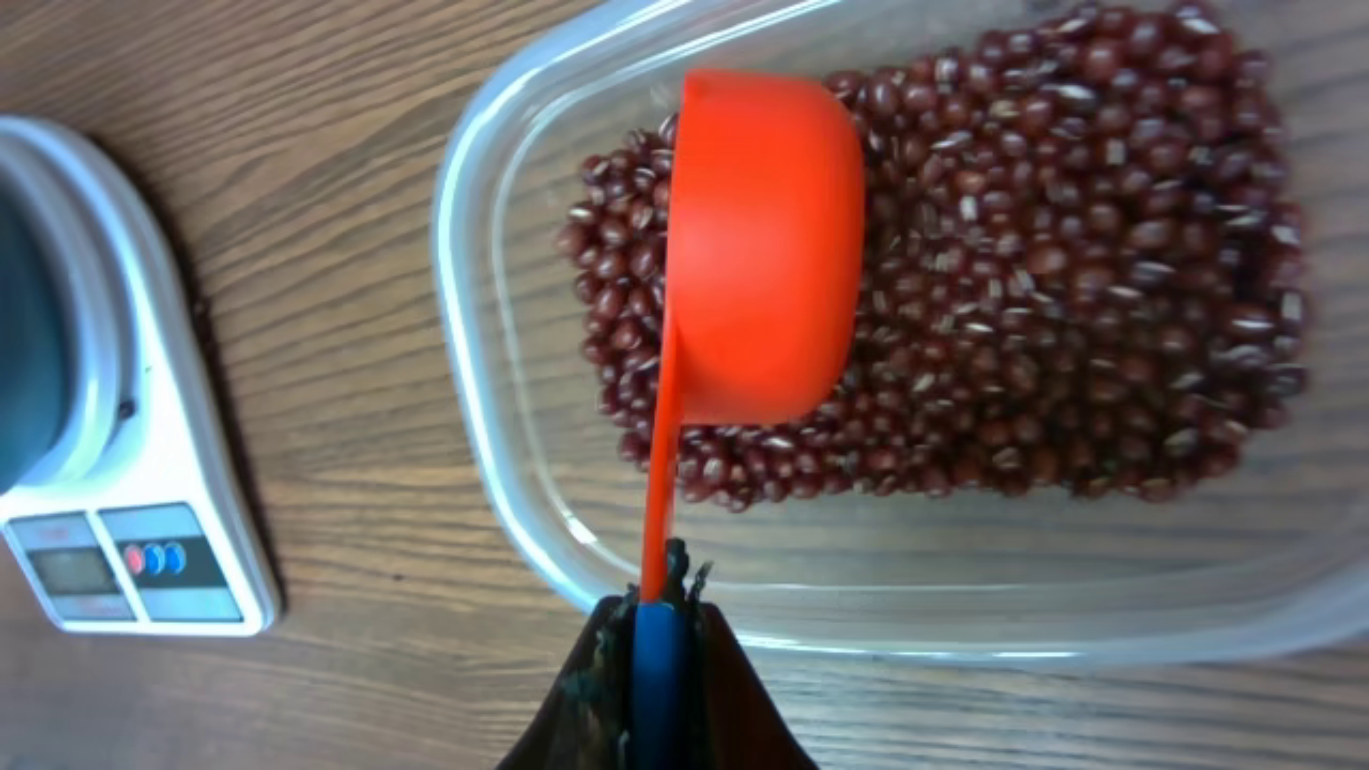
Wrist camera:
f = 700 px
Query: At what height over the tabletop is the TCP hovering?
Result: approx. 4.1 inches
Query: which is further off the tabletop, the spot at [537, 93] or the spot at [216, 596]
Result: the spot at [537, 93]
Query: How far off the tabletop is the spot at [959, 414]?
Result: approx. 1.3 inches
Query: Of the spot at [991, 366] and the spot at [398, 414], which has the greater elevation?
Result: the spot at [991, 366]
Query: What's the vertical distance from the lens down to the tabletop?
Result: approx. 7.3 inches
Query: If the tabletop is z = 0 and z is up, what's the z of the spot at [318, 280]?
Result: approx. 0.0 inches
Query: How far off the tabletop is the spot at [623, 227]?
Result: approx. 1.7 inches
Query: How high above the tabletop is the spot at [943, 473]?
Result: approx. 1.3 inches
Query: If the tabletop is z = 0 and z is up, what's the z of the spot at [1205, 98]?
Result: approx. 1.5 inches
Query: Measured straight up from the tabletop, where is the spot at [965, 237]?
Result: approx. 1.2 inches
